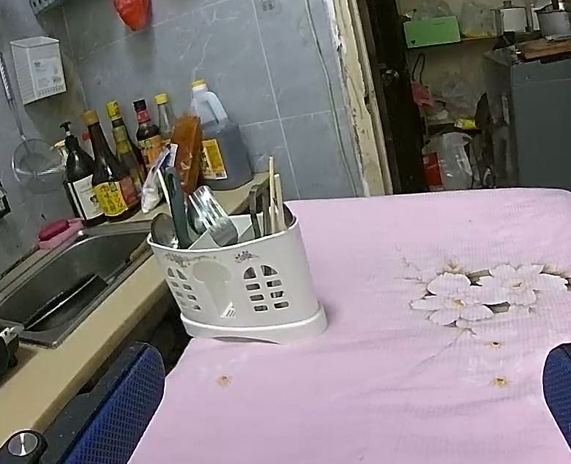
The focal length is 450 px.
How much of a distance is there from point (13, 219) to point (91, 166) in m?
0.24

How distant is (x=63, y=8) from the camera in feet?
3.51

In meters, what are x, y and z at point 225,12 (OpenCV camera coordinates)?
(-0.148, -0.489, 0.931)

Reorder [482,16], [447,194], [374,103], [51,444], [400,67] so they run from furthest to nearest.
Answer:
[482,16]
[400,67]
[374,103]
[447,194]
[51,444]

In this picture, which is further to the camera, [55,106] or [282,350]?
[55,106]

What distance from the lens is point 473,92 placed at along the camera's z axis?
194.3 centimetres

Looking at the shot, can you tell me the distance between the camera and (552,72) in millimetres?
1039

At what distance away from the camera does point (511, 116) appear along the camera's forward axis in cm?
116.7

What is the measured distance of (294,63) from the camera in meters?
0.94

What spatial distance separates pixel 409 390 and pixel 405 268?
0.22 m

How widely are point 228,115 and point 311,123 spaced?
0.20 m

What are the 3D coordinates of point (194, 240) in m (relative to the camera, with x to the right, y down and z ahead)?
(-0.109, 0.011, 0.531)

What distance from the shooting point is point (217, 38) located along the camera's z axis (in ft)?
3.17

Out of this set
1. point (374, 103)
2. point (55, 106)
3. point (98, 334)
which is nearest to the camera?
point (98, 334)

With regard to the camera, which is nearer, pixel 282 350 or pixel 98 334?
pixel 282 350

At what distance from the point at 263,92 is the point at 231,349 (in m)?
0.67

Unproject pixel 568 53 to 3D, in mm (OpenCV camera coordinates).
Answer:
(786, -510, 1023)

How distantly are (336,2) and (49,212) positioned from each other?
0.86m

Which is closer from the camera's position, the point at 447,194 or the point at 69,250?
the point at 447,194

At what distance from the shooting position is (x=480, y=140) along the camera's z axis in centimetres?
182.5

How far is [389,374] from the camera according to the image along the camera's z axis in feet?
1.29

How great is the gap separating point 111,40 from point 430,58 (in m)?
1.52

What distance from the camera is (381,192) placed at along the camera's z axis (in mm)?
1018
